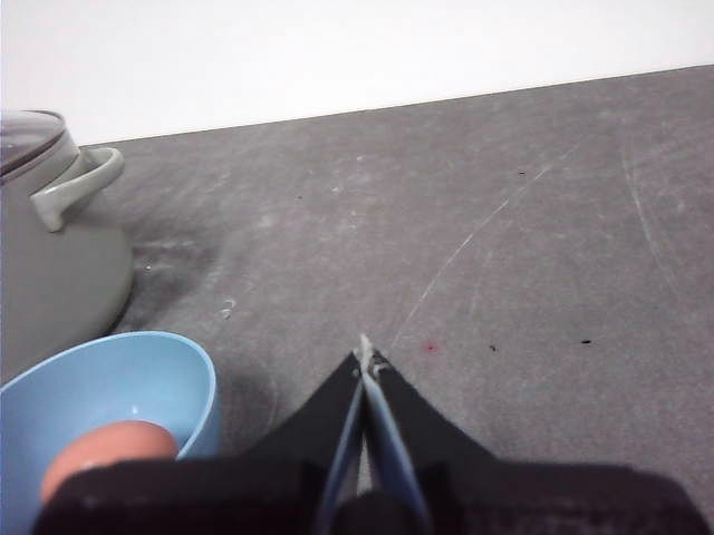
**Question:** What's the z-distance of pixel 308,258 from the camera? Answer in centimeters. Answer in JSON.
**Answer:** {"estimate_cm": 42.3}

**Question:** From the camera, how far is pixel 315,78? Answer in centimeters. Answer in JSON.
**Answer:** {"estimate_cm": 74.2}

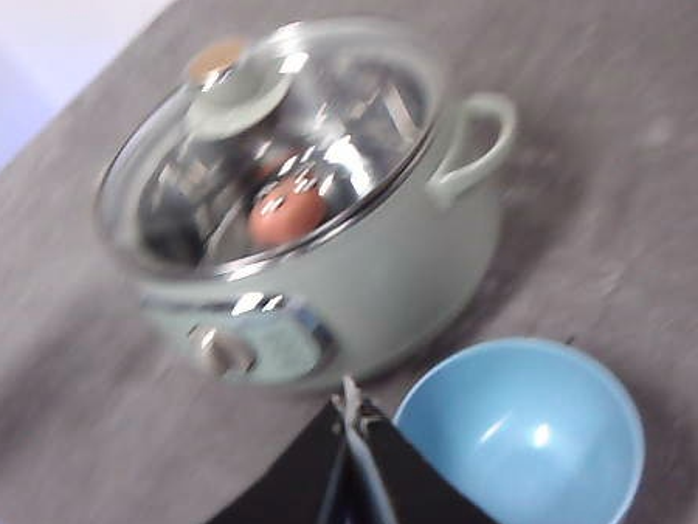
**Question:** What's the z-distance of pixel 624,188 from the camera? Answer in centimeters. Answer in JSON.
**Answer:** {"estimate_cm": 48.0}

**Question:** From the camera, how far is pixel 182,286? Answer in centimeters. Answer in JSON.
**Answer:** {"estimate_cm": 38.2}

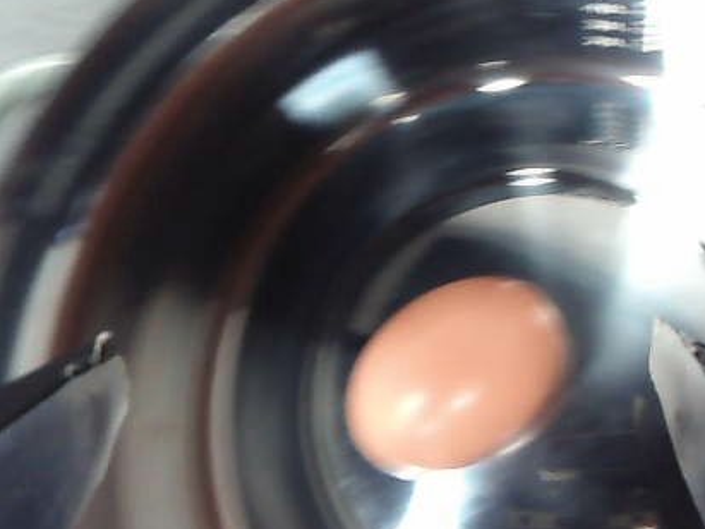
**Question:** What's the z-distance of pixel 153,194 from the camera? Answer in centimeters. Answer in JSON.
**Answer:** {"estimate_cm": 20.7}

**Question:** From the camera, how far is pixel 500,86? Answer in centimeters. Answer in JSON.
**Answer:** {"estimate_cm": 22.9}

